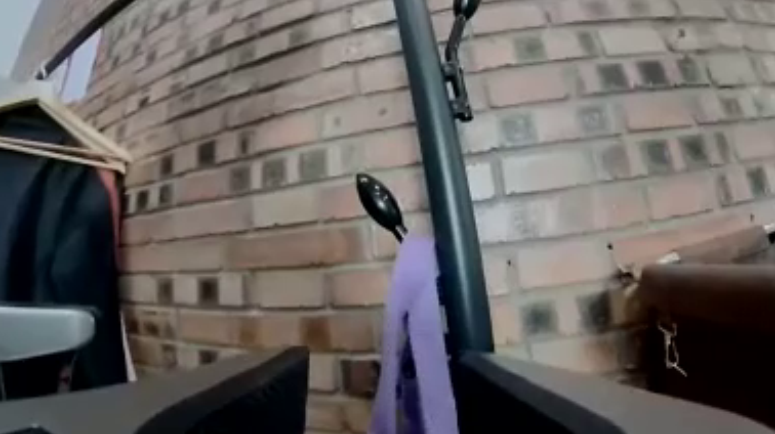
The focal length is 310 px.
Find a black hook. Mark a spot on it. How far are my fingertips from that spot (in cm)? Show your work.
Where the fingertips would meet: pixel (364, 342), depth ≈ 10.7 cm
Black hook: pixel (380, 207), depth ≈ 18.2 cm
Forward = object depth − fingertip depth = 18.2 − 10.7 = 7.5 cm
Right of the fingertips ≈ 0.5 cm
Down from the fingertips ≈ -4.7 cm
Total distance = √(forward² + right² + down²) = √(7.5² + 0.5² + (-4.7)²) = 8.9 cm
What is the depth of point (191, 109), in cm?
54.8
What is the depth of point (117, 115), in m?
0.627
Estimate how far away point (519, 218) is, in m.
0.374
